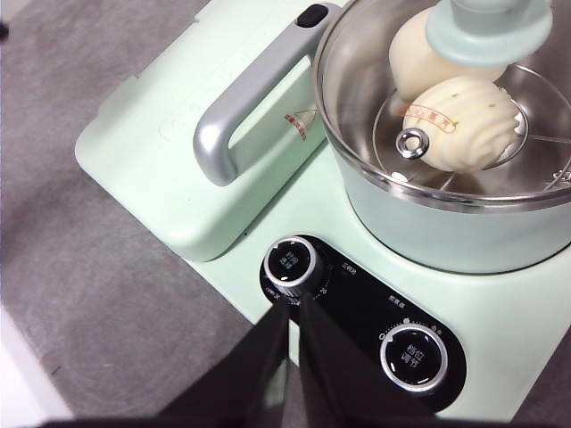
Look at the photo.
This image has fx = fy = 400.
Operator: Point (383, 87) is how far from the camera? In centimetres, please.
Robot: 24.8
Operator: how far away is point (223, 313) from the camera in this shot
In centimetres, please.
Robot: 31.9
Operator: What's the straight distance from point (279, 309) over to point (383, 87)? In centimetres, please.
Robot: 18.3
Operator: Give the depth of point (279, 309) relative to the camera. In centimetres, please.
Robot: 11.0
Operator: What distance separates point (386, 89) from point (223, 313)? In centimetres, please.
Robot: 20.5
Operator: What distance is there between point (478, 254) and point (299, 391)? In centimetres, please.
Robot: 15.3
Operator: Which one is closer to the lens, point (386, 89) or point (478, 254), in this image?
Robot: point (478, 254)
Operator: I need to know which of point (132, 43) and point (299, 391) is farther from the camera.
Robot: point (132, 43)
